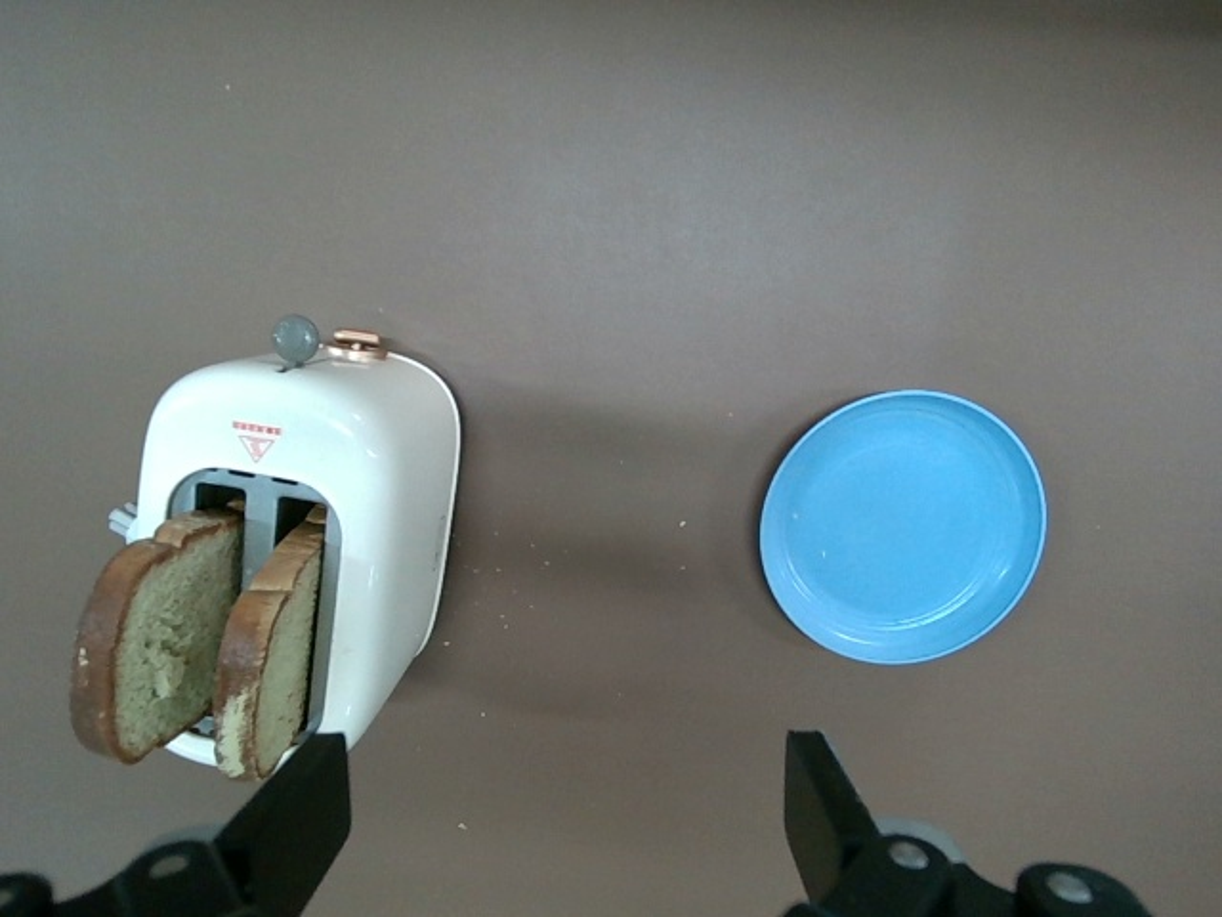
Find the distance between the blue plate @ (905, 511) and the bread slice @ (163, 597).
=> It comes to 0.457 m.
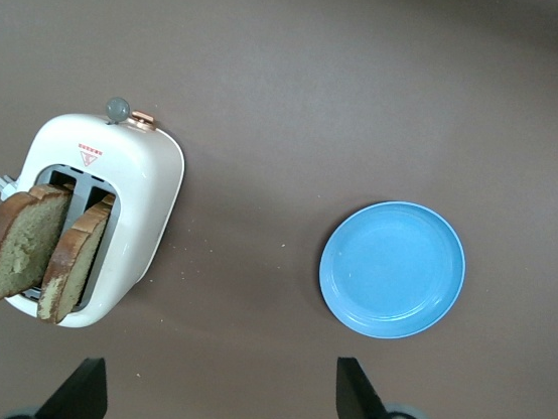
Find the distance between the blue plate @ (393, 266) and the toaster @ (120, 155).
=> It comes to 0.395 m.
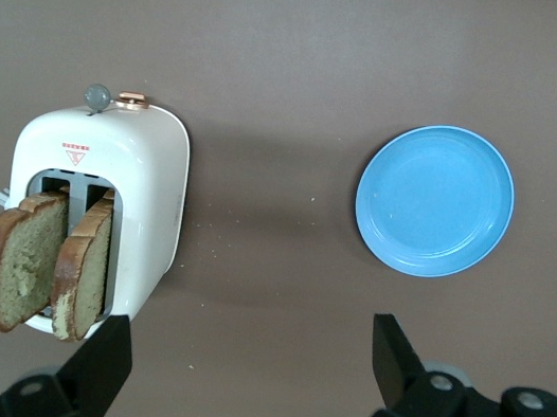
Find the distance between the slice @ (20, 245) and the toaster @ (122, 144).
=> It comes to 0.113 m.
